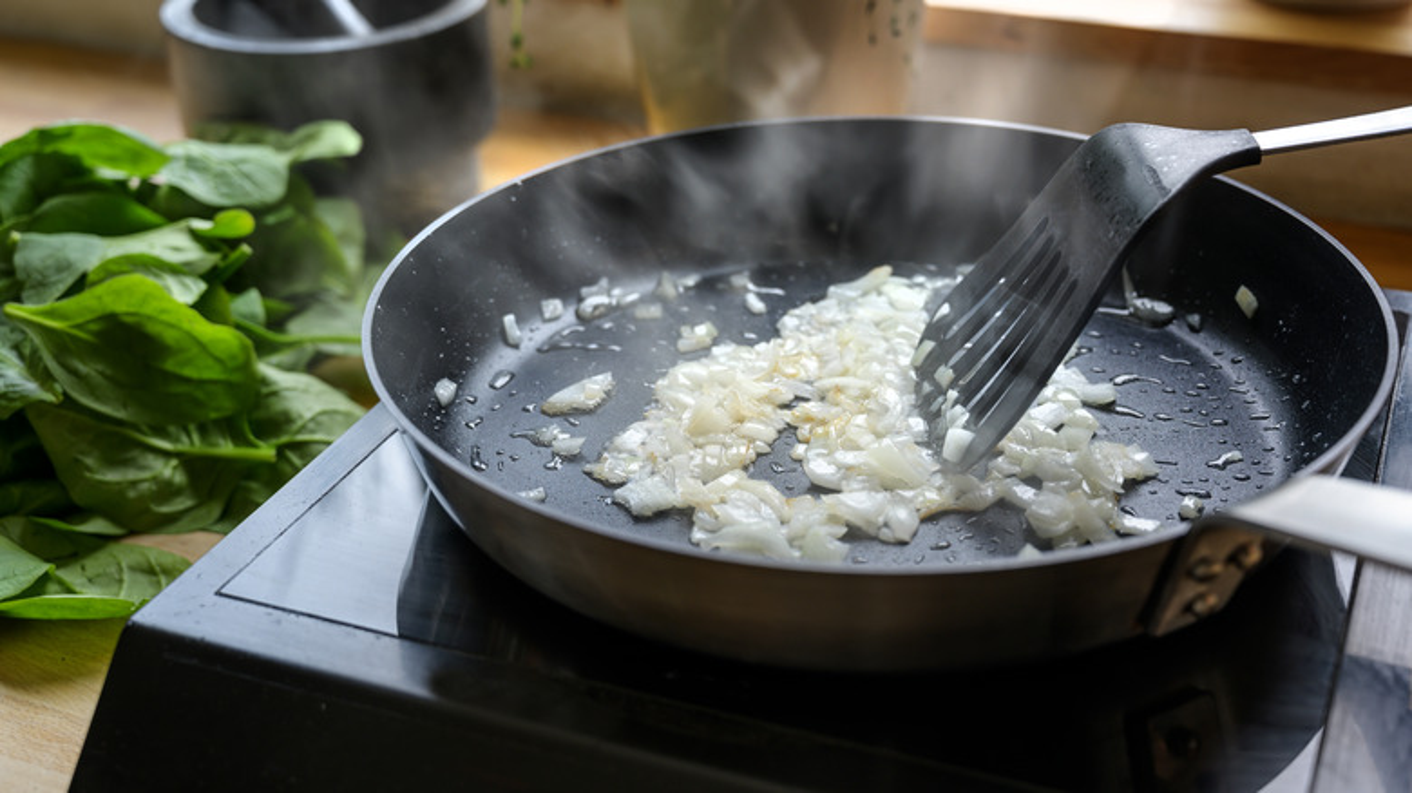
Query: What distance separates the pan rim @ (855, 571) from the slotted spatula head @ (1052, 277)?
Result: 14.7 cm
Query: Tell me how long the pan rim is, end to end.
Result: 23.9 cm
Query: What's the distance to the pan rim from the camera position?
Result: 40.6 cm
